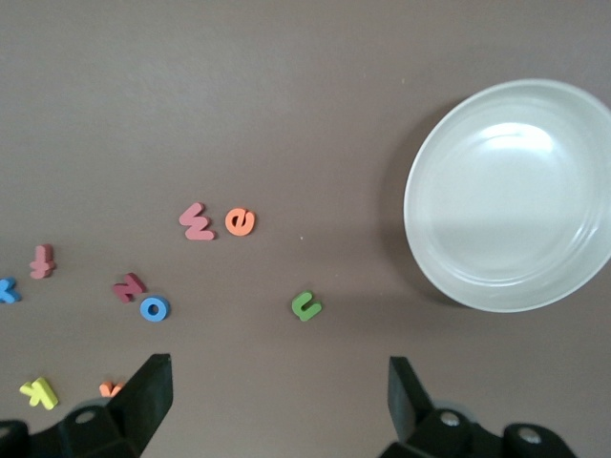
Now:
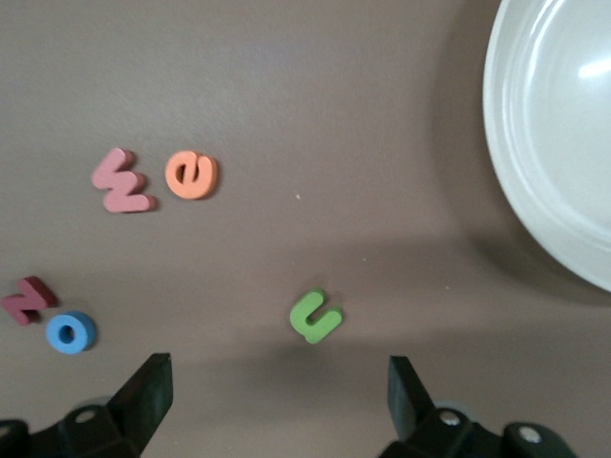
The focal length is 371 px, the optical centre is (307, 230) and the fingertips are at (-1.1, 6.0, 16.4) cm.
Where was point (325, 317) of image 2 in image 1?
[312, 307]
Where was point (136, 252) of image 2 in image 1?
[201, 263]
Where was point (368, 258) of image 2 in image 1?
[339, 274]
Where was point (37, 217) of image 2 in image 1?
[138, 237]
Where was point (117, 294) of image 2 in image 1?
[186, 287]
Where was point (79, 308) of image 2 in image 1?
[161, 294]
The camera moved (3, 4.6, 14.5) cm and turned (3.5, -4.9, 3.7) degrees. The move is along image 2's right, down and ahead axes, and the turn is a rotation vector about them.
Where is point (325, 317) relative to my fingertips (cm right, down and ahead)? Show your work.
Same point in image 1: (312, 307)
Lens distortion: small
Without the rotation = (312, 307) rotated by (-3.5, 4.9, -3.7) degrees = (350, 330)
Shift in x = 350 - 325 = 25 px
Pixels from centre = 350 - 307 = 43 px
Depth = (focal length × move right - pixels from centre × move ahead) / shift = (371 × 3 - 43 × 14.5) / 25 = (1113 - 623.5) / 25 = 489.5 / 25 = 19.6 cm
Right of the camera = (x - centre x) × depth / focal length = (325 - 307) × 19.6 / 371 = 1.0 cm
Down from the camera = (y - centre y) × depth / focal length = (317 - 230) × 19.6 / 371 = 4.6 cm
From the fingertips = (right, down, depth) - fingertips = (1.0, 4.6, 19.6) - (-1.1, 6.0, 16.4) = (2.1, -1.4, 3.2) cm
Is that point where the fingertips would close? no
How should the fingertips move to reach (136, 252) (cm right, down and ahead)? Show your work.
Same point in image 1: (201, 263)
Lens distortion: small
Without the rotation = (201, 263) rotated by (-3.5, 4.9, -3.7) degrees = (237, 291)
Shift in x = 237 - 136 = 101 px
Pixels from centre = 237 - 307 = -70 px
Depth = (focal length × move right - pixels from centre × move ahead) / shift = (371 × 3 - (-70) × 14.5) / 101 = (1113 - (-1015)) / 101 = 2128 / 101 = 21.1 cm
Right of the camera = (x - centre x) × depth / focal length = (136 - 307) × 21.1 / 371 = -9.7 cm
Down from the camera = (y - centre y) × depth / focal length = (252 - 230) × 21.1 / 371 = 1.3 cm
From the fingertips = (right, down, depth) - fingertips = (-9.7, 1.3, 21.1) - (-1.1, 6.0, 16.4) = (-8.6, -4.7, 4.7) cm
Is that point where the fingertips would close? no
